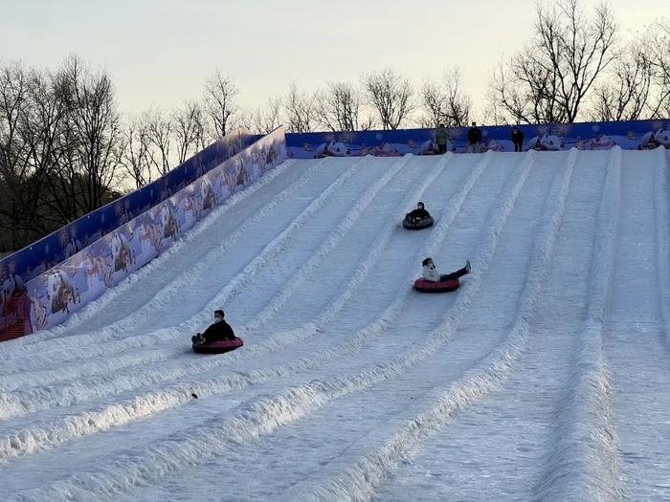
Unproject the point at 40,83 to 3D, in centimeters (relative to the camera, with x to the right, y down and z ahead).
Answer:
(-1132, -644, 3825)

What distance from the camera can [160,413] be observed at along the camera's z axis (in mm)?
8305

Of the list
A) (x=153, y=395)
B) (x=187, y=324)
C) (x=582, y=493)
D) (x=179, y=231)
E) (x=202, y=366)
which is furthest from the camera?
(x=179, y=231)

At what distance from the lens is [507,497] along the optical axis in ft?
19.0

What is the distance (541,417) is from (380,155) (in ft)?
67.4

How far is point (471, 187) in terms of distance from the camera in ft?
78.1

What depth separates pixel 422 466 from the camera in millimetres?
6547

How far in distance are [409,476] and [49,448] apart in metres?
2.54

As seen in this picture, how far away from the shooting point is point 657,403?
340 inches

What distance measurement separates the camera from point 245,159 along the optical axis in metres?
25.4

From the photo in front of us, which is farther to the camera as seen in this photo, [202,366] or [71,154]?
[71,154]

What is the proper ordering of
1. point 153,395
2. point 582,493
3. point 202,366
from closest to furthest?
point 582,493, point 153,395, point 202,366

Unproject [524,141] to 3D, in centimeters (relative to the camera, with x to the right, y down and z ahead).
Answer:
(521, -299, 2725)

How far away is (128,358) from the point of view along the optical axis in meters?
11.7

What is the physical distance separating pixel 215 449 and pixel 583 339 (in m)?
7.25

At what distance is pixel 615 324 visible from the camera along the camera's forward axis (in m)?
14.3

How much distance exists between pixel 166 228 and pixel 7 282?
5.61m

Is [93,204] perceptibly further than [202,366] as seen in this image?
Yes

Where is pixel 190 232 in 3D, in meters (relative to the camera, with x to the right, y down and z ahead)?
(-3.11, -0.39, 21.48)

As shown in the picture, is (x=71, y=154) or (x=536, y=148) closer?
(x=536, y=148)

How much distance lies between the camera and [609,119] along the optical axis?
50469mm

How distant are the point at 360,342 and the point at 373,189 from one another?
11.0 m

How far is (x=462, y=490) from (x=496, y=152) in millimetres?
22010
